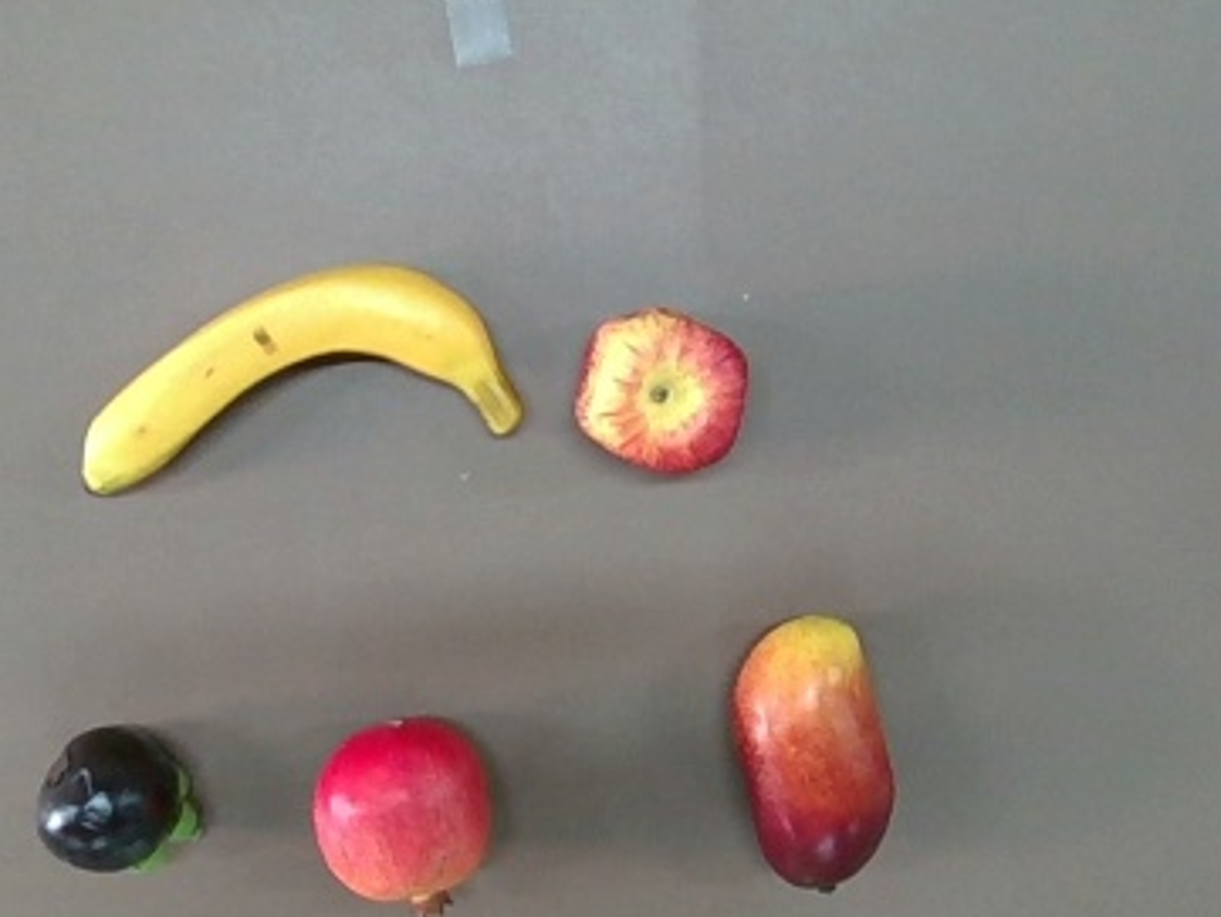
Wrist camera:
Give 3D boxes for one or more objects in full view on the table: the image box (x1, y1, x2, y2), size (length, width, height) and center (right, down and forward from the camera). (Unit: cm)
- red apple: [311, 717, 490, 917], [7.3, 7.1, 6.4], [-8.9, 14.7, 56.8] cm
- red apple: [734, 616, 896, 890], [11.3, 6.1, 5.3], [8.7, 12.6, 57.7] cm

